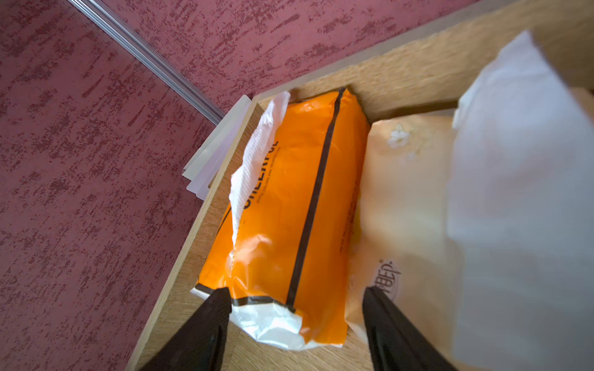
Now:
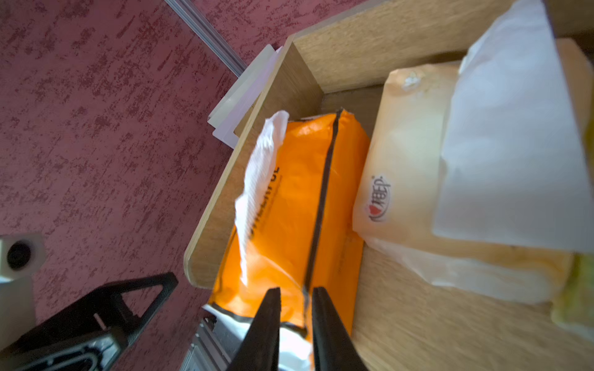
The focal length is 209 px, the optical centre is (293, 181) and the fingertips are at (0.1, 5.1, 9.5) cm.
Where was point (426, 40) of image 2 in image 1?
[401, 101]
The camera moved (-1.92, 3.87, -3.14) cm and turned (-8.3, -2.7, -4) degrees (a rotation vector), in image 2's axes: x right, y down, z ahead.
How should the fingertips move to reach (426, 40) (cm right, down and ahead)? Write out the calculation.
Same point in image 1: (401, 101)
Lens distortion: small, but non-square pixels can throw off triangulation
Depth ≈ 17.4 cm
Right of the camera ≈ 11.2 cm
Down from the camera ≈ -11.0 cm
Offset = (right, down, depth) - fingertips = (11.2, -11.0, 17.4) - (0.1, 5.1, 9.5) = (11.1, -16.1, 7.9) cm
Between the fingers? no
